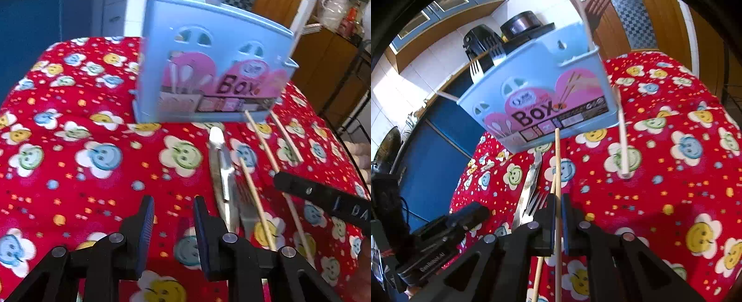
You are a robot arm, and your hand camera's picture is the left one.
Prompt: From the camera, how far is the box @ [210, 71] in inches? Use a full sentence.
Response: The camera's distance to the box @ [210, 71] comes out to 6.6 in.

Prompt: How far apart, point to point, are the spot at pixel [307, 23] and the spot at pixel [114, 142] in inches? Reply in plain English.
Response: Straight-line distance, the spot at pixel [307, 23] to the spot at pixel [114, 142]: 56.6 in.

Prompt: the depth at the spot at pixel [45, 19] in inches? Tell me briefly.
Response: The spot at pixel [45, 19] sits 15.5 in from the camera.

Prompt: I'm trying to tell which is farther from the camera, the spot at pixel [114, 142] or the spot at pixel [62, 12]. Use a full sentence.
Response: As for the spot at pixel [114, 142] and the spot at pixel [62, 12], the farther away is the spot at pixel [62, 12].

Prompt: How far into the scene is the spot at pixel [307, 23], counting from the camera in inches? Use a full sentence.
Response: The camera's distance to the spot at pixel [307, 23] comes out to 35.3 in.

Prompt: Which has the larger distance to the camera, the spot at pixel [94, 39] or the spot at pixel [325, 142]? Use a full sentence.
Response: When the spot at pixel [94, 39] and the spot at pixel [325, 142] are compared by camera distance, the farther is the spot at pixel [94, 39].

Prompt: does the camera sit more than 4 in from the spot at pixel [241, 129]
Answer yes or no.
Response: yes

